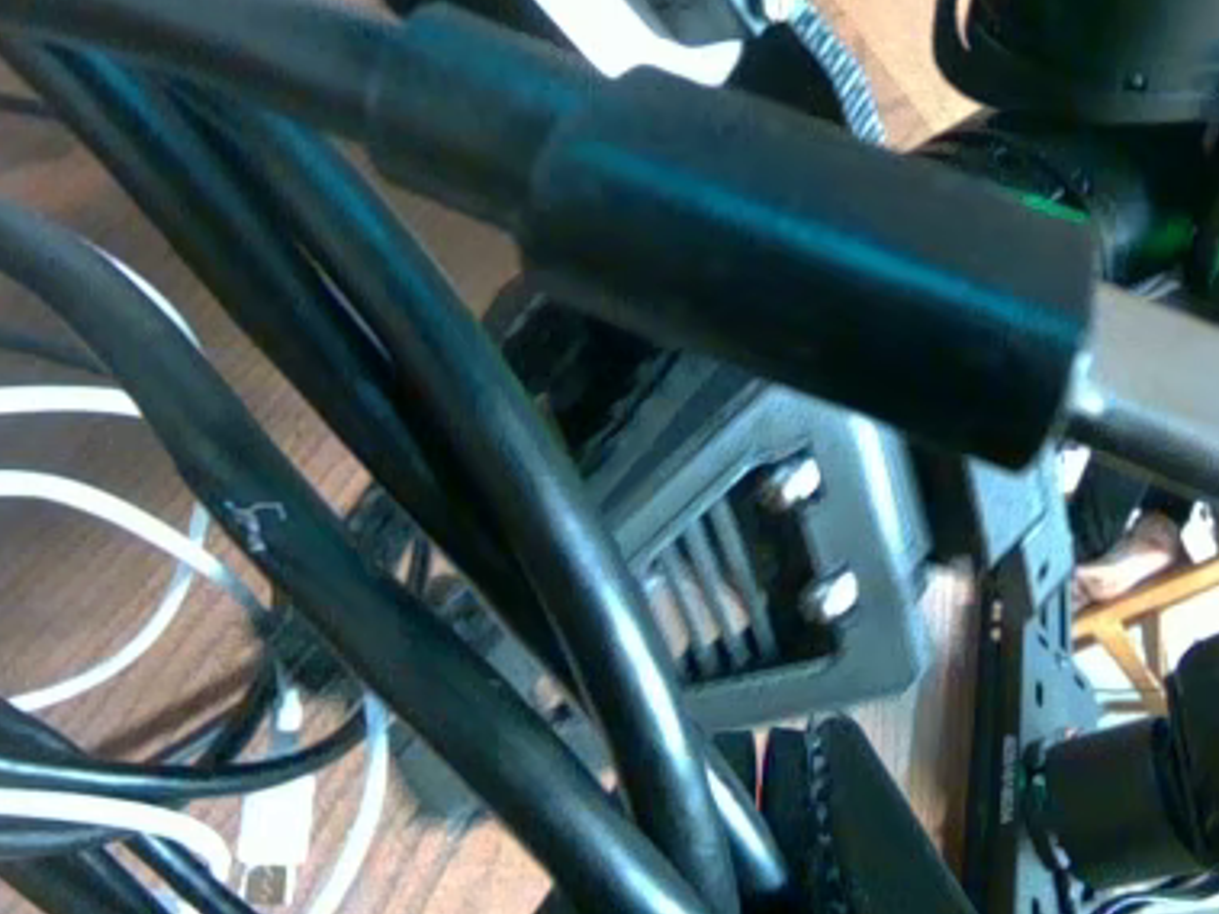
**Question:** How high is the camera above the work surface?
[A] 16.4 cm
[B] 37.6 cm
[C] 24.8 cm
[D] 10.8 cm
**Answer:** [C]

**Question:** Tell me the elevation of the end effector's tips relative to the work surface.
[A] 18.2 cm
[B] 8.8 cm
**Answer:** [A]

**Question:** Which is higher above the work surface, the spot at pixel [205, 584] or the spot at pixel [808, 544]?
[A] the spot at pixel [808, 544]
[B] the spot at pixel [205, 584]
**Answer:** [A]

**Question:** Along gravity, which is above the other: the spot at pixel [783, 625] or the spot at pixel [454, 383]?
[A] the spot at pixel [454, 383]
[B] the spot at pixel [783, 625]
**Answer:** [A]

